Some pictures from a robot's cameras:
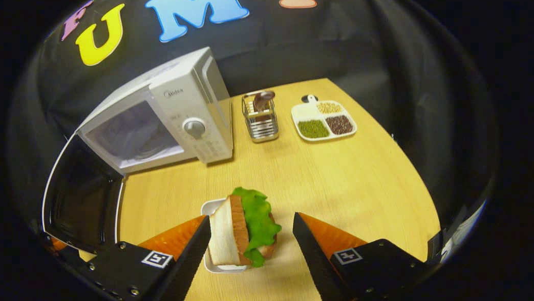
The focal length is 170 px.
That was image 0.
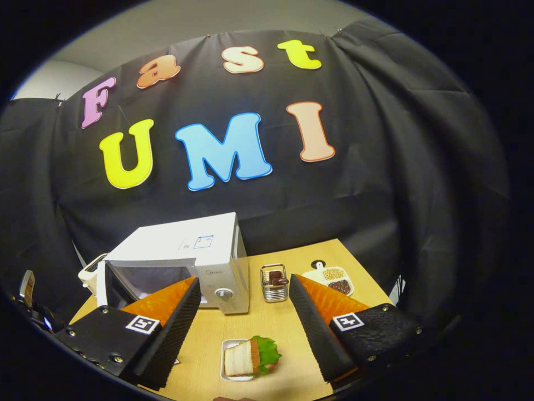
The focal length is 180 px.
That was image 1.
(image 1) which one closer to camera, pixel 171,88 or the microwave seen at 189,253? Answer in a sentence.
In the comparison between pixel 171,88 and the microwave seen at 189,253, the closer to the camera is the microwave seen at 189,253.
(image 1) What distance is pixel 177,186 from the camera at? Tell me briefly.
Along the camera's viewing axis, pixel 177,186 is 643 mm out.
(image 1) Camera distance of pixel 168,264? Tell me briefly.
The depth of pixel 168,264 is 356 mm.
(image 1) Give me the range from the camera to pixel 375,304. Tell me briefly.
From the lens, pixel 375,304 is about 352 mm away.
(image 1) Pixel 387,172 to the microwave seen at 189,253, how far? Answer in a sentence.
The distance separating pixel 387,172 and the microwave seen at 189,253 is roughly 839 mm.
